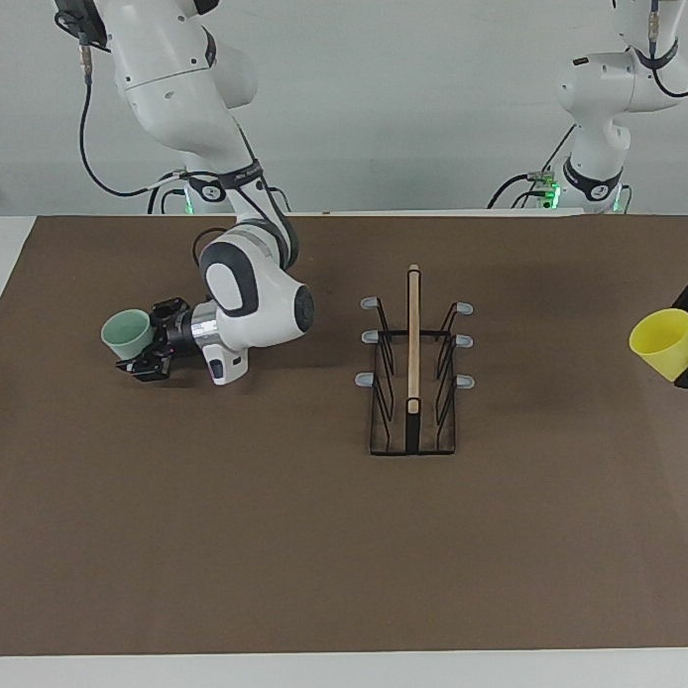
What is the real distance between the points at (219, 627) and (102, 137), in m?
1.516
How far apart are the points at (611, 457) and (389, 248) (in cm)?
56.2
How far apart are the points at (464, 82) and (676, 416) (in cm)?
113.0
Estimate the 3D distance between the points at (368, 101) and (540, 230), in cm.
78.3
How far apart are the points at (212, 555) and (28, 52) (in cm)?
143.8
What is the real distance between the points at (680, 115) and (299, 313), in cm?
150.4
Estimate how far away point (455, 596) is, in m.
0.826
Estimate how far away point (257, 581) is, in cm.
83.0
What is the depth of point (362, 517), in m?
0.883
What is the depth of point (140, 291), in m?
1.116
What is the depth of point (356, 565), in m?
0.845
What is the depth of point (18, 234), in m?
1.195
